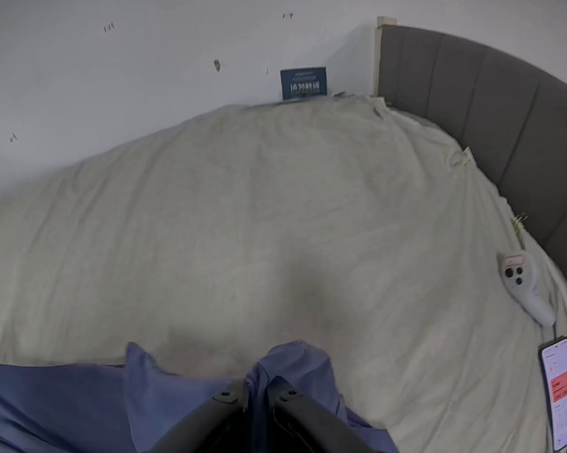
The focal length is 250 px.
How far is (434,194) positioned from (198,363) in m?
0.47

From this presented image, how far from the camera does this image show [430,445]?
166 mm

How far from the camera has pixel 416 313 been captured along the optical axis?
0.896ft

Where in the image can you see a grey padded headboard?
(554, 170)

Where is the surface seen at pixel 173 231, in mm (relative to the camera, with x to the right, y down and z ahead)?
(-188, 4, 405)

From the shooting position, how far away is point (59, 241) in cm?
42.8

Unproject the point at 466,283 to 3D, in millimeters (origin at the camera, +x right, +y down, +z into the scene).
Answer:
(260, 67, 291)

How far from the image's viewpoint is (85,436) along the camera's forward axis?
0.510 feet

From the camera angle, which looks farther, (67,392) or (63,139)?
(63,139)

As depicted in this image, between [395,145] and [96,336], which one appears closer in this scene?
[96,336]

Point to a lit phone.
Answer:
(562,393)

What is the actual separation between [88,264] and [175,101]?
2.384 ft

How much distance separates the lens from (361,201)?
412mm

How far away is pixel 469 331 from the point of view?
247mm

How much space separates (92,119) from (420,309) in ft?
3.89

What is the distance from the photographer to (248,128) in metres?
0.69

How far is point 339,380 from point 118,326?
30.3 cm

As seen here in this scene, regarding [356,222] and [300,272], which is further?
[356,222]

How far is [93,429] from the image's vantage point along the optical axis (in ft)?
0.54
